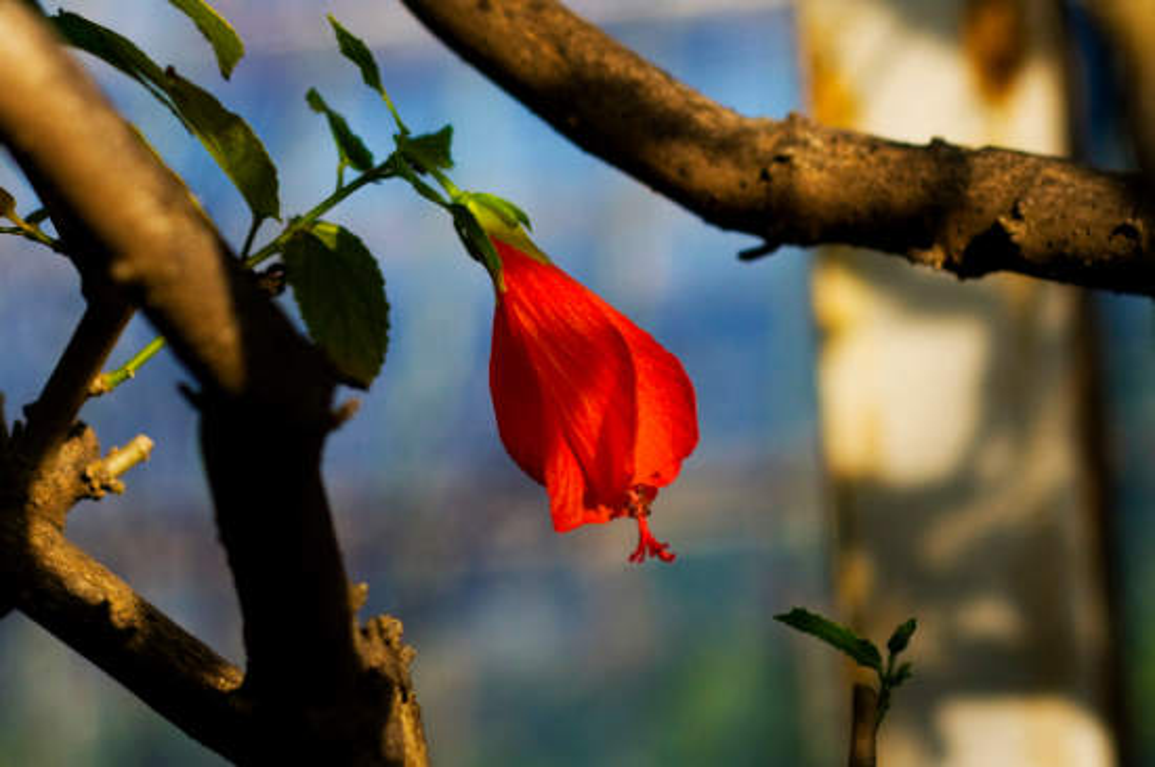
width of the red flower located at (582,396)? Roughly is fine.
Approximately 0.03m.
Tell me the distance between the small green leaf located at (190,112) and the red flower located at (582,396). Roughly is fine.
Approximately 0.07m.
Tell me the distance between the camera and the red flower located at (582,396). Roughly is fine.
Approximately 0.19m.
